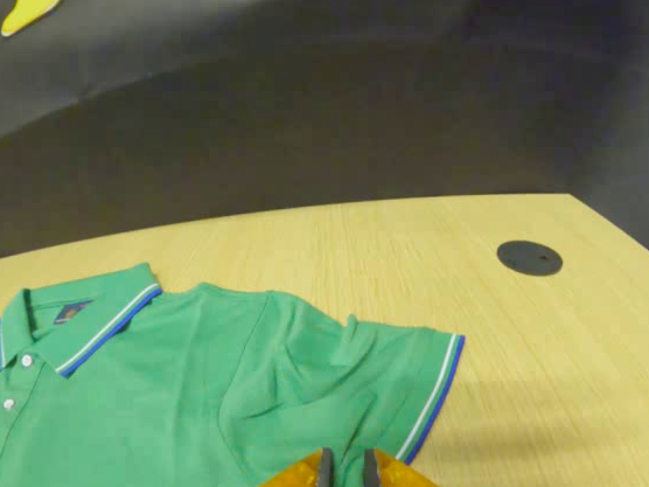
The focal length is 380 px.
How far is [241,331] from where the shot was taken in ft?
0.740

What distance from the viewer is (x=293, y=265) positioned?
302 mm

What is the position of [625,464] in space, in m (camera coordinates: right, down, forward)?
(0.147, 0.115, 0.104)

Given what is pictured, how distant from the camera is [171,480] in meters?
0.127

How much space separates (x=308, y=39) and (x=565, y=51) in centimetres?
24.6

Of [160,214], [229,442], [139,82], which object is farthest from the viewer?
[160,214]

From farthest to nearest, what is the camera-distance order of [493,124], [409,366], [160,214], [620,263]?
[160,214], [493,124], [620,263], [409,366]

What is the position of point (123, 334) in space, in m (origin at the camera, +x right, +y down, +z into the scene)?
(-0.147, 0.068, 0.233)

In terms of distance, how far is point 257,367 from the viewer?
19.7 cm

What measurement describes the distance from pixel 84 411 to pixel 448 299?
250 mm

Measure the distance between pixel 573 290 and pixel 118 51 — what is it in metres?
0.466

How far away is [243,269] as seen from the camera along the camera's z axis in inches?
12.08

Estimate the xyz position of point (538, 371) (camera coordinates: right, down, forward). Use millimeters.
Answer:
(120, 78, 172)

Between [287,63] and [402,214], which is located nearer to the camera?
[287,63]

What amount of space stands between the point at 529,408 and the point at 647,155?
38.4 cm

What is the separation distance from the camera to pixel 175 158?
14.07 inches

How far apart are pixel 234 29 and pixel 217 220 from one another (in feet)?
0.771

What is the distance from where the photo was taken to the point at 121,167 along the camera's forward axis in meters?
0.357

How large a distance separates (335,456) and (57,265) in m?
0.402

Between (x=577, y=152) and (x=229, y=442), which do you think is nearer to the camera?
(x=229, y=442)

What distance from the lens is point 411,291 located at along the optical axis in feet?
0.836

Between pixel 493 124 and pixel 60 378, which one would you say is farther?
pixel 493 124

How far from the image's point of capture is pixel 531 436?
136 mm
